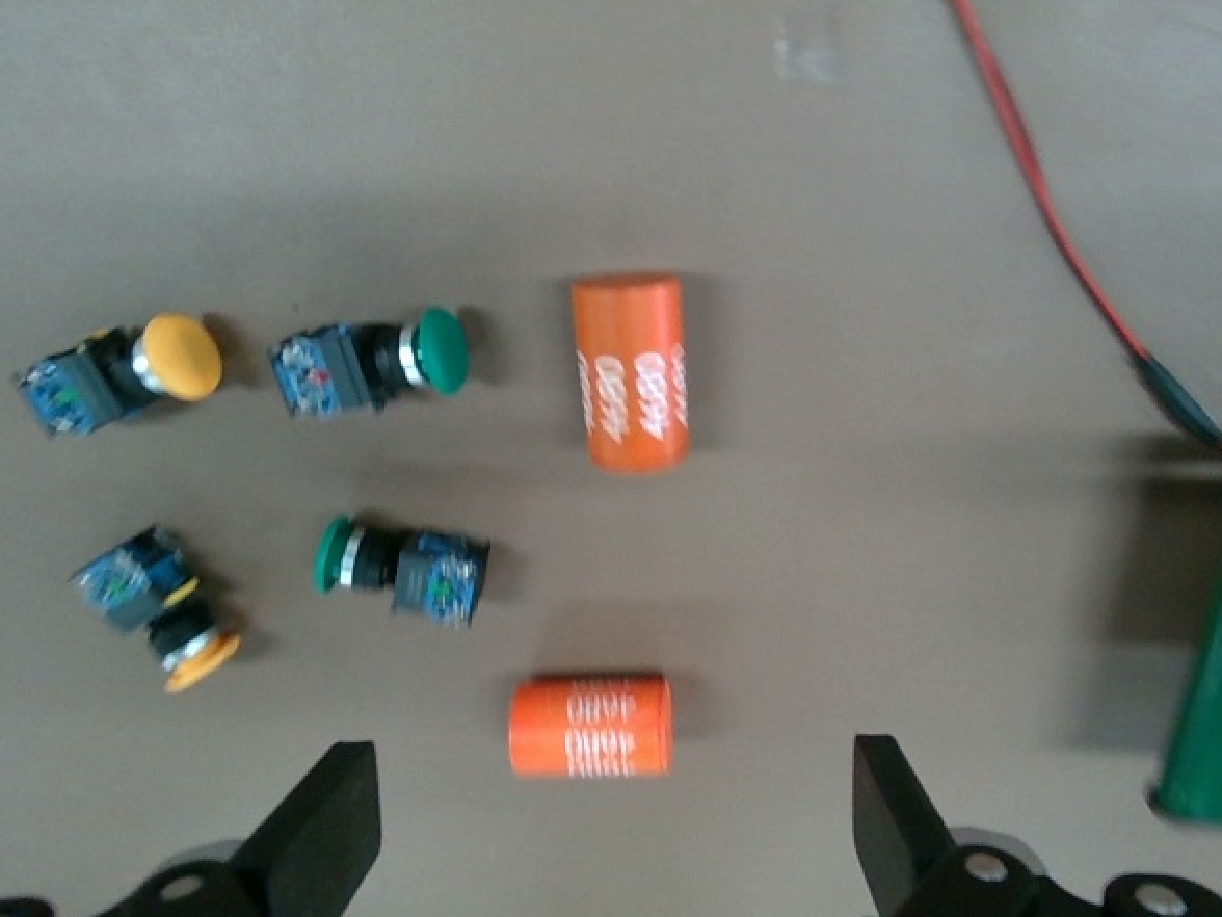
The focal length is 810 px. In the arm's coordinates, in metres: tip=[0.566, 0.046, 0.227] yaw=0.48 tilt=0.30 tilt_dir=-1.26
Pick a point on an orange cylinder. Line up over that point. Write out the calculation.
Orange cylinder: at (626, 312)
Where the gripper would land: (670, 420)
Offset right in the picture ≈ -0.017 m
Offset up in the picture ≈ 0.047 m
Picture right, in the arm's axes = (cos(yaw), sin(yaw)) = (cos(0.48), sin(0.48)) = (0.887, 0.462)
Picture up, in the arm's axes = (-sin(yaw), cos(yaw)) = (-0.462, 0.887)
Move = offset right × picture right + offset up × picture up = -0.017 × (0.887, 0.462) + 0.047 × (-0.462, 0.887) = (-0.037, 0.034) m
New position = tip + move = (0.566, 0.046) + (-0.037, 0.034) = (0.529, 0.080) m
Length of the move = √((-0.037)² + 0.034²) = 0.050 m
Lined up already (within 0.02 m)? 0.050 ≥ 0.02, so no
